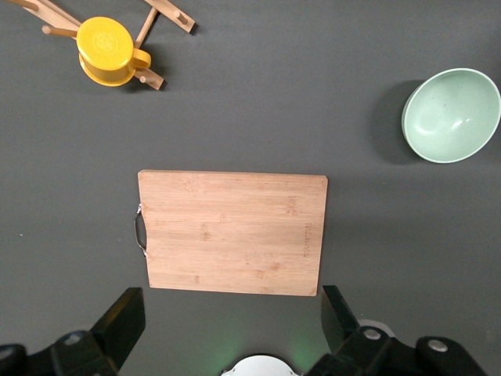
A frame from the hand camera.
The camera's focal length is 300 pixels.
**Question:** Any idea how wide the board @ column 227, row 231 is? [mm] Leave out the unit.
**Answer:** 324

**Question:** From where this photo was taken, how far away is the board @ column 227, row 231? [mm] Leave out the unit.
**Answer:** 554

